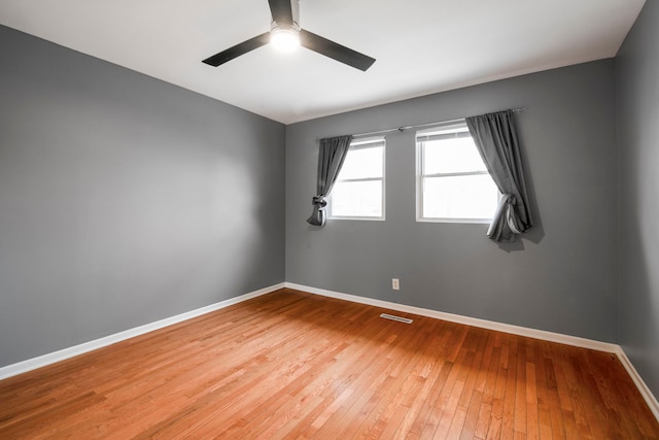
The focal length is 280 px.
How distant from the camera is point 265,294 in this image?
167 inches

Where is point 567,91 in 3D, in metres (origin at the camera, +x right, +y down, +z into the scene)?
(2.23, -1.21, 2.64)

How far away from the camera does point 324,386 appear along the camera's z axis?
2.03m

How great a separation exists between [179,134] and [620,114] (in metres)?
4.24

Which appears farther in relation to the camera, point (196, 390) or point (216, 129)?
point (216, 129)

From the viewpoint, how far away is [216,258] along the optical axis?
362cm

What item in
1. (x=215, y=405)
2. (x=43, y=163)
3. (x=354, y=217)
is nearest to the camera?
(x=215, y=405)

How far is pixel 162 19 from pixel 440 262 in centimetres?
341

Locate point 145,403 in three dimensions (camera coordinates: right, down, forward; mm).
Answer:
(-1202, 1199, 1847)

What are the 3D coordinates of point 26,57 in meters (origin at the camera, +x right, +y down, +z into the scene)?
(-2.39, -1.28, 2.22)

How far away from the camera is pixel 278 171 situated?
14.7ft

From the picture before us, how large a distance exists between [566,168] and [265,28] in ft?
9.63

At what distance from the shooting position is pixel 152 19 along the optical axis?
2068 mm

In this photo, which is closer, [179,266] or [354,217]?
[179,266]

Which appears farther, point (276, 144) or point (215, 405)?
point (276, 144)

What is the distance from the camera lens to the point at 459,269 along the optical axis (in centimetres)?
316

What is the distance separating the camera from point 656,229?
5.81ft

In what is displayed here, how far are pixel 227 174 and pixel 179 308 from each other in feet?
5.66

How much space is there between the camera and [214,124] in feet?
11.7

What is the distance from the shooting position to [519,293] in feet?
9.36

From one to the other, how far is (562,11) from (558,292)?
2.32m

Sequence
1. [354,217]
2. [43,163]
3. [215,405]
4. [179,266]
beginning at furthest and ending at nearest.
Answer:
[354,217], [179,266], [43,163], [215,405]

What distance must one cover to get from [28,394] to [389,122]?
4109mm
